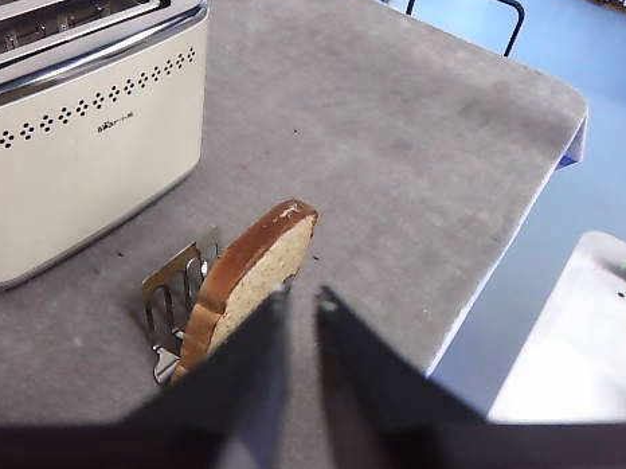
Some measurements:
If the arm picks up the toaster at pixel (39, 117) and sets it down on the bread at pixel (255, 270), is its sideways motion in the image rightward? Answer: Yes
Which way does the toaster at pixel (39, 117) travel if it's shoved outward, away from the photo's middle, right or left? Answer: Left
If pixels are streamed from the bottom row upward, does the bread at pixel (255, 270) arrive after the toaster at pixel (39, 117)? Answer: No
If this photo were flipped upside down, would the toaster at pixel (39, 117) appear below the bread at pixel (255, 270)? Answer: Yes
